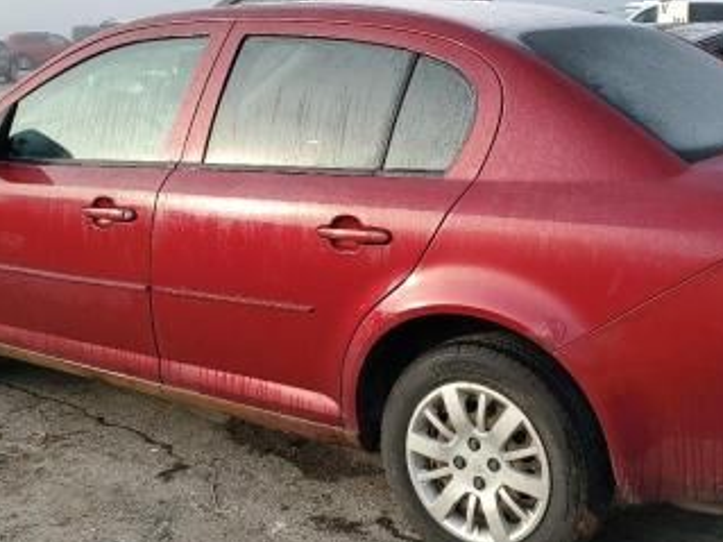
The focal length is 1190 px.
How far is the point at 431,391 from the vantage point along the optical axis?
331cm

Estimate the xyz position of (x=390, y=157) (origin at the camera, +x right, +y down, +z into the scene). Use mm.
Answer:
(85, -326, 3415)

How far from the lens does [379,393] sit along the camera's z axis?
11.6ft

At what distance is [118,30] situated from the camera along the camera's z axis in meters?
4.26

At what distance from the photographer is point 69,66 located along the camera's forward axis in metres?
4.37

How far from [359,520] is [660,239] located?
140cm

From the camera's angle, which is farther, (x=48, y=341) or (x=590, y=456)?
(x=48, y=341)

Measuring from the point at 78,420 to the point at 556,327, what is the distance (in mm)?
2312

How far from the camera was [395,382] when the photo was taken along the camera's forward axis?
11.4ft

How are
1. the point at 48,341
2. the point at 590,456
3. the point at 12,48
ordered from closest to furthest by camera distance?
1. the point at 590,456
2. the point at 48,341
3. the point at 12,48

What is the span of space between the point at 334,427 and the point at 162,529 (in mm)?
632

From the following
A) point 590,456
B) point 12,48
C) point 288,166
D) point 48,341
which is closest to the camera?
point 590,456

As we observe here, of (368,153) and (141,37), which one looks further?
(141,37)

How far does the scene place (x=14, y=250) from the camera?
14.2ft

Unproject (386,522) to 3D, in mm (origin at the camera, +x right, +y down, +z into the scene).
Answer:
(78, 786, 3695)

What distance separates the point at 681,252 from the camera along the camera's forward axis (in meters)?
2.85

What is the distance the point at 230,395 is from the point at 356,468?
585 millimetres

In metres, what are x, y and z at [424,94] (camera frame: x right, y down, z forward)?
(0.18, -0.51, 3.41)

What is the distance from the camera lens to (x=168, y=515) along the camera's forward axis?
3762 millimetres

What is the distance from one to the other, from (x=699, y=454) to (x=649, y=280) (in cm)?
45

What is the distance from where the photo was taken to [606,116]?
3120 millimetres

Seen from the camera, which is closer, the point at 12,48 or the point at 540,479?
the point at 540,479

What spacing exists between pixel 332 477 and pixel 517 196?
1.39 meters
